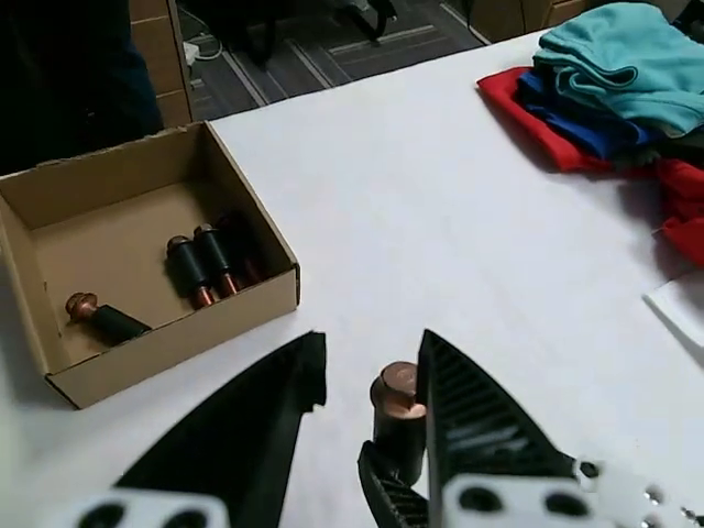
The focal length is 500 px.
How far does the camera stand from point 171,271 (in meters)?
0.358

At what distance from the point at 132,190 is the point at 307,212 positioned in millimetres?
136

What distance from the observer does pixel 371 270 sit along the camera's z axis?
37.5 centimetres

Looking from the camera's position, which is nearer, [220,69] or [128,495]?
[128,495]

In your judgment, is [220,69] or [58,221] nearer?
[58,221]

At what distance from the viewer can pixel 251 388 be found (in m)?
0.107

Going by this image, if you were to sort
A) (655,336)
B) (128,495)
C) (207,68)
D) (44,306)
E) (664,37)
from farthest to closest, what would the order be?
(207,68), (664,37), (655,336), (44,306), (128,495)

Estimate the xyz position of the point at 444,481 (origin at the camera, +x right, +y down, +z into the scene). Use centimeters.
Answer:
(1.5, 3.5, 8.0)

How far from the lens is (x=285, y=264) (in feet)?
1.055

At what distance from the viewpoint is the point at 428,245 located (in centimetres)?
39.2

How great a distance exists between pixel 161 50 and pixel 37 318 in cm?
96.8

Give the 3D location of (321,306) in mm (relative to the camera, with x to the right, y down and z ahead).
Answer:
(-22, 30, 354)

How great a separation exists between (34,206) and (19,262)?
65 millimetres

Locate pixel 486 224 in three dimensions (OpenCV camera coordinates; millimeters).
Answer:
(111, -32, 409)

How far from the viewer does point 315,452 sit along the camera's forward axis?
11.68 inches

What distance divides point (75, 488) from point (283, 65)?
163.3 cm

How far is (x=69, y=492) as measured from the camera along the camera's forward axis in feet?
0.899

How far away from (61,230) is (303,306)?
189 millimetres

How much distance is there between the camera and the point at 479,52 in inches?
21.60

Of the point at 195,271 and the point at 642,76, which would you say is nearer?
the point at 195,271

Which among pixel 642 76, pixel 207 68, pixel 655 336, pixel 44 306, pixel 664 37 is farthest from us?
pixel 207 68

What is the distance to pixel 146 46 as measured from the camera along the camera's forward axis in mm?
1067
